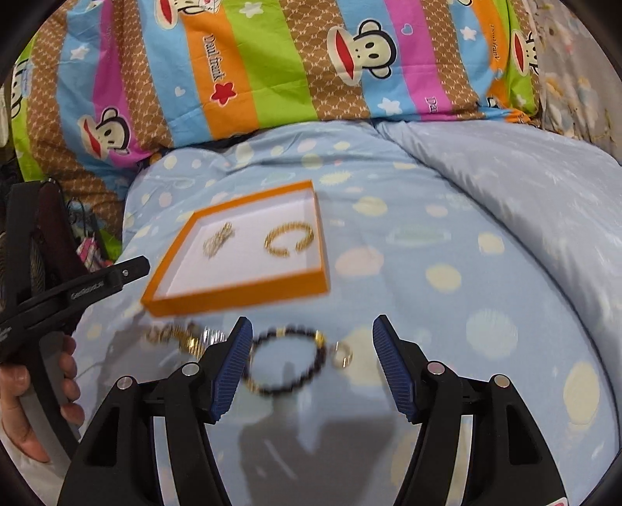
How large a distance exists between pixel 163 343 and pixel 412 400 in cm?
23.9

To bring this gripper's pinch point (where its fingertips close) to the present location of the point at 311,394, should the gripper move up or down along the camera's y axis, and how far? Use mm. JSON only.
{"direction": "down", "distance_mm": 54}

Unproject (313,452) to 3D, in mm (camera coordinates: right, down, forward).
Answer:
(1, 119, 117)

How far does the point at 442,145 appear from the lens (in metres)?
0.384

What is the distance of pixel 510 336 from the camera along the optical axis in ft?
0.453

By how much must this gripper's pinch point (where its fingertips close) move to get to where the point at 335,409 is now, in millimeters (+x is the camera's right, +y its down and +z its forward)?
(14, 60, 9)

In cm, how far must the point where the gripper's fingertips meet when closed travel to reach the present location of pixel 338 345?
5.5

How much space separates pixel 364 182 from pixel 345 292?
239 mm

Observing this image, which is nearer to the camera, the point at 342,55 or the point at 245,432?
the point at 245,432

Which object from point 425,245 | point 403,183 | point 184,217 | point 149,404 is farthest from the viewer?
point 184,217

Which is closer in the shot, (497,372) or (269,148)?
(497,372)

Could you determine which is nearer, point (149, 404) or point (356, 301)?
point (149, 404)

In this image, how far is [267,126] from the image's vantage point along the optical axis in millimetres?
546

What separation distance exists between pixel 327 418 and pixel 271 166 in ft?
1.618

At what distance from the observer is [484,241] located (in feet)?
0.727

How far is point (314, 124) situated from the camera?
0.523 meters

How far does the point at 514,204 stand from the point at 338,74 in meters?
0.519

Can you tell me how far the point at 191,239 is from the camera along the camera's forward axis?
0.347 m

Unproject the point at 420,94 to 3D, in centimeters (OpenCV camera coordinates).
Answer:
(31.0, -47.9, 52.0)

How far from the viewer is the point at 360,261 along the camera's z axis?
240mm

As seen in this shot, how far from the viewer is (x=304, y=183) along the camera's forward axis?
0.354 meters

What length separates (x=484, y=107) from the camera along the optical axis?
0.515 metres

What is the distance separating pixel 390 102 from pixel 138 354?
0.753 metres

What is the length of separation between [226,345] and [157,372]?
0.163m

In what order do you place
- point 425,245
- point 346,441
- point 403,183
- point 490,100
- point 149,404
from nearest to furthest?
1. point 149,404
2. point 346,441
3. point 425,245
4. point 403,183
5. point 490,100

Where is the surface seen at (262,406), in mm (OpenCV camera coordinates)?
(-36, 102, 148)

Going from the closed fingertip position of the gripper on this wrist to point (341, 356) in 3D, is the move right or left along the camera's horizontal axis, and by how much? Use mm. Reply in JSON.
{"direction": "right", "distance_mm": 20}
